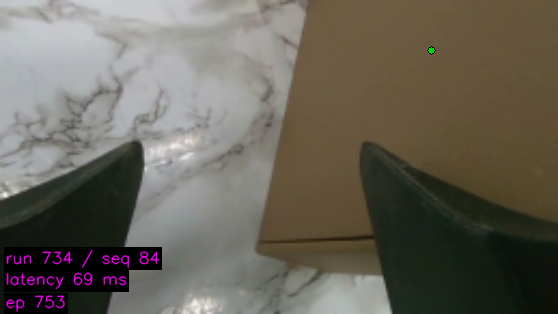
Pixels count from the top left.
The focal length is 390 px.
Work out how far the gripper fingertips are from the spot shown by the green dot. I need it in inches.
3.6 inches
